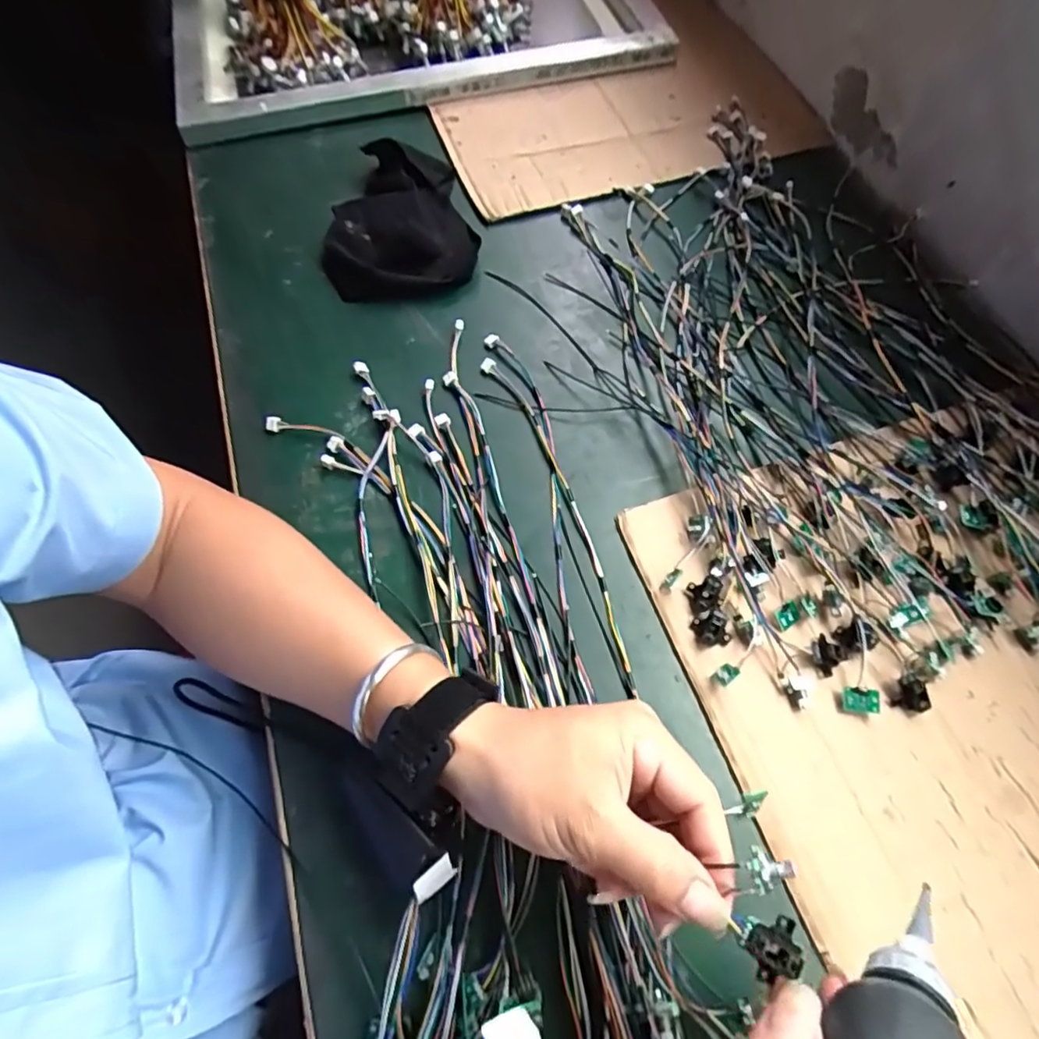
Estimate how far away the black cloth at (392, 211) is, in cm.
52.9
